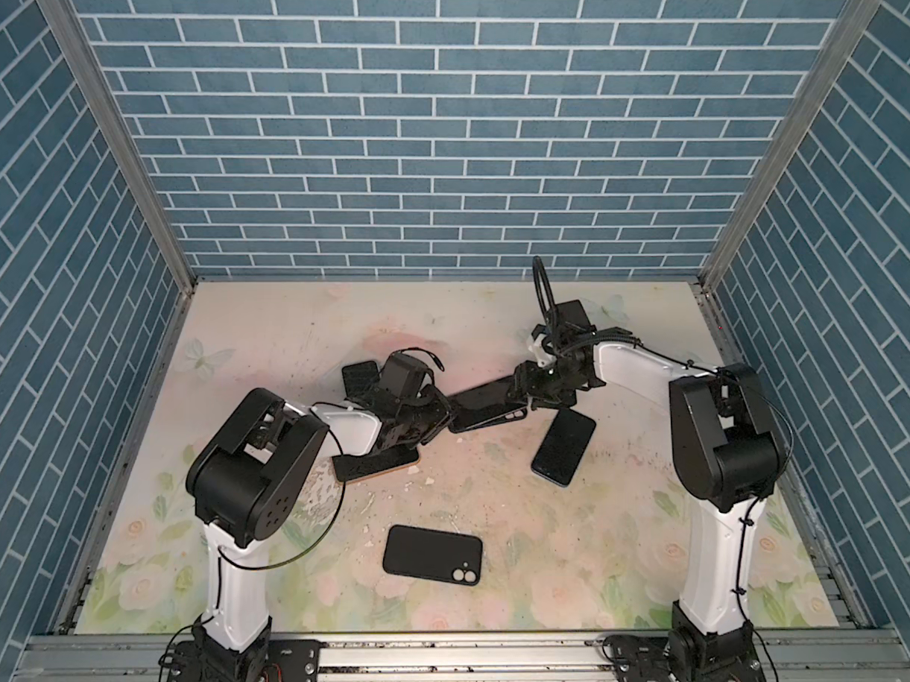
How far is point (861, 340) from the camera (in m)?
0.837
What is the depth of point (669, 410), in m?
0.589
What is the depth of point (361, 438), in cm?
70.3
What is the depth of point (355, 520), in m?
0.893
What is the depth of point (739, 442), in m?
0.566
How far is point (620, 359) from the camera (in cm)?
70.8
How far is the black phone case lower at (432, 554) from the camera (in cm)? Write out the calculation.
Real size ≈ 15.3 cm
Endpoints: (384, 546), (481, 562)
Size in the image = √((481 − 384)² + (562 − 546)²) = 98 px
Focal length ≈ 550 px
Depth = focal length × real size ÷ size in the image = 550 × 15.3 ÷ 98 = 85.9 cm
